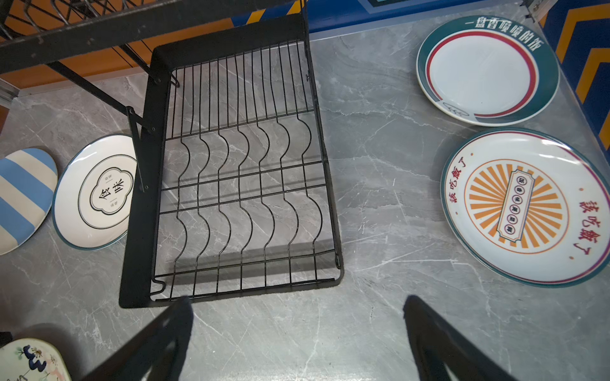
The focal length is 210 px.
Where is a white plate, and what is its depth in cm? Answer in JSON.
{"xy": [92, 200], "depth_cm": 40.2}
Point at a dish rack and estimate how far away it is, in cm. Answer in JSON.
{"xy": [233, 230], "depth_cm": 34.9}
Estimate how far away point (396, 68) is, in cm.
39.2
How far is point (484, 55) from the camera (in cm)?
36.8
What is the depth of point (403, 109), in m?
0.368
